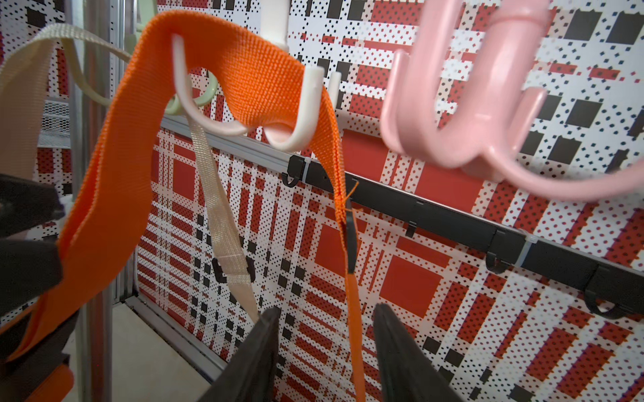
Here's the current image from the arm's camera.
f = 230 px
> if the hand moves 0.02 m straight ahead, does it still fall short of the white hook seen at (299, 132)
Yep
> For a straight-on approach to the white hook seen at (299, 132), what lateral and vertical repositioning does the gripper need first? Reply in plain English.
To point right at the white hook seen at (299, 132), I need to shift 0.011 m left and 0.068 m up.
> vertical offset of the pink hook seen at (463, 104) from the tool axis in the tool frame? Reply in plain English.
In the gripper's frame, the pink hook seen at (463, 104) sits relative to its pointing line, up or down, at 0.082 m up.
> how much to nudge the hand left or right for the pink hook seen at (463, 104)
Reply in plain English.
The arm's lateral step to align the jaws with the pink hook seen at (463, 104) is 0.037 m right.
